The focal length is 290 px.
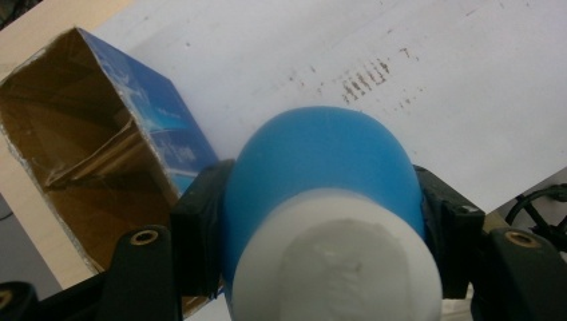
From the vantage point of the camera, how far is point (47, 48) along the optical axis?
23.8 centimetres

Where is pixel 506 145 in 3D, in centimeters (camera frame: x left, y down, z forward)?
(-29.6, -2.0, 37.9)

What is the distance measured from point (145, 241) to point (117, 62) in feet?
0.826

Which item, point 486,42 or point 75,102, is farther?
point 486,42

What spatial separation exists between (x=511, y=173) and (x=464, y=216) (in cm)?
40.2

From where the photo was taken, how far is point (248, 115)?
39.5 centimetres

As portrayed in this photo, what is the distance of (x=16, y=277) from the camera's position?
1071 mm

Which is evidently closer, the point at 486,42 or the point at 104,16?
the point at 486,42

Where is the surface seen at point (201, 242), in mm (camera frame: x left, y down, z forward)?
(20, 21, 73)

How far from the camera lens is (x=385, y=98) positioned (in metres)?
0.385

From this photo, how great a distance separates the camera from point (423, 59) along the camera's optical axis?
38.1cm

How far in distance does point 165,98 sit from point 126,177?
10.6 cm

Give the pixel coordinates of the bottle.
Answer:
(321, 181)

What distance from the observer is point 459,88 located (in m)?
0.380

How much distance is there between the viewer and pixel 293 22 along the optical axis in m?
0.388

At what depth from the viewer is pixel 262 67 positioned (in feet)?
1.286

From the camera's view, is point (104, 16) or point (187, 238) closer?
point (187, 238)

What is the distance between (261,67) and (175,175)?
0.214 metres
